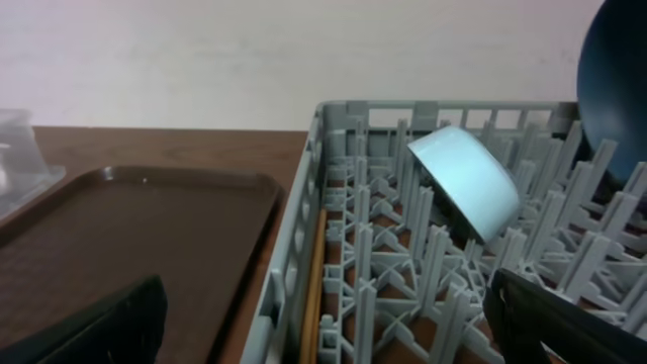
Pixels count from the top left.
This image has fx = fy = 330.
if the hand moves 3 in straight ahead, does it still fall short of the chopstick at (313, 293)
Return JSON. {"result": true}
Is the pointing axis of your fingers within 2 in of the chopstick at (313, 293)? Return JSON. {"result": false}
